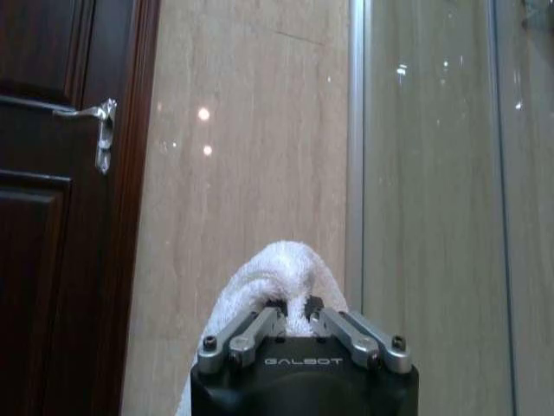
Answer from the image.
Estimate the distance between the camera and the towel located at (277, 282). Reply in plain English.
Estimated at 0.191 meters.

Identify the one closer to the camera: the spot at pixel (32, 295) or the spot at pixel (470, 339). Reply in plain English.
The spot at pixel (470, 339) is nearer.

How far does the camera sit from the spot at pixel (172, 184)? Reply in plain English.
0.649 meters, roughly.

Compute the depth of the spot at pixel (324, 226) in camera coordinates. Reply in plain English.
The spot at pixel (324, 226) sits about 0.728 meters away.

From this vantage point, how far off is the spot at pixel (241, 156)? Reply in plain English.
0.696 meters or so.

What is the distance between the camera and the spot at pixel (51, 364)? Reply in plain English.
0.639 meters, roughly.

